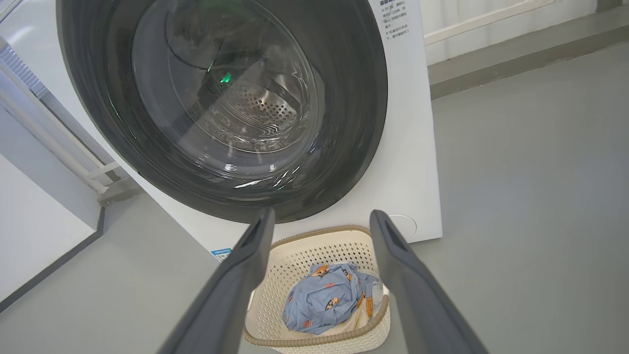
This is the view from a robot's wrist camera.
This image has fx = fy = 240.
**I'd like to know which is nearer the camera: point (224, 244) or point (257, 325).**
Point (257, 325)

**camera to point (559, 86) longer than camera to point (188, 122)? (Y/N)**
Y

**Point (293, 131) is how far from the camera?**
43 cm

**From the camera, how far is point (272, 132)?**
44 cm

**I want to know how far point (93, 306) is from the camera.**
82 cm

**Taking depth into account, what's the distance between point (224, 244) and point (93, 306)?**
67 cm

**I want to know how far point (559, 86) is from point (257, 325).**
115 cm

